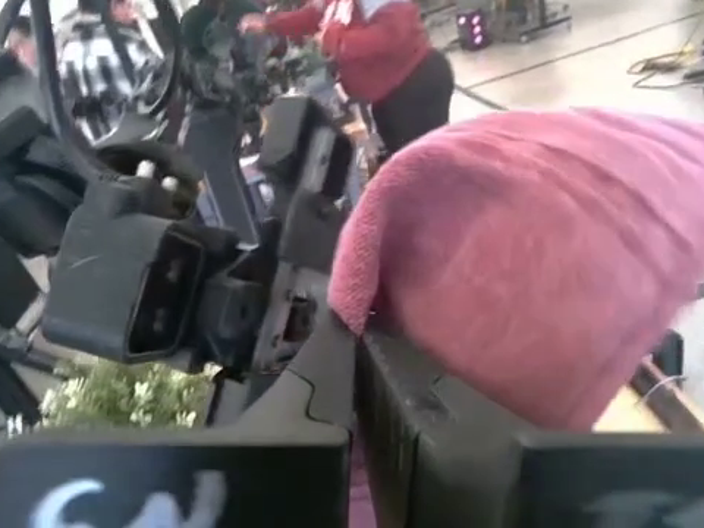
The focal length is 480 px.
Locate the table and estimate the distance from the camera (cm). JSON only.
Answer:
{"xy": [634, 414], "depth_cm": 51.0}

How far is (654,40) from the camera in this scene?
4.510 metres

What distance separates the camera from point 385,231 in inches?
4.04

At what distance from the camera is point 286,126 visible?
20.6 centimetres

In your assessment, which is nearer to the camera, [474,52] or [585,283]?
[585,283]

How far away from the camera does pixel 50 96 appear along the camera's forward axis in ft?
0.590

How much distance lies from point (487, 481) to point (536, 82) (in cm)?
506.8

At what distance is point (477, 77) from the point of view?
5.166 meters

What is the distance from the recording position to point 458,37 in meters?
5.839

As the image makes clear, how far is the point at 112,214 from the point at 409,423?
129mm

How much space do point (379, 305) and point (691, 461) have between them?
72 mm

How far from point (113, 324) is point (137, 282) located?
15mm

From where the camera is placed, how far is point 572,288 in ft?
0.336

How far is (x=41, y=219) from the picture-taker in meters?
0.187

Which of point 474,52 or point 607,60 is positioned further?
point 474,52

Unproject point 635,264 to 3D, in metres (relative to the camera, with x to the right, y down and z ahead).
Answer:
(0.059, 0.000, 0.104)

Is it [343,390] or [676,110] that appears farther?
[676,110]

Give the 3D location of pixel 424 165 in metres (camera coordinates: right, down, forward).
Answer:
(0.015, -0.021, 0.102)
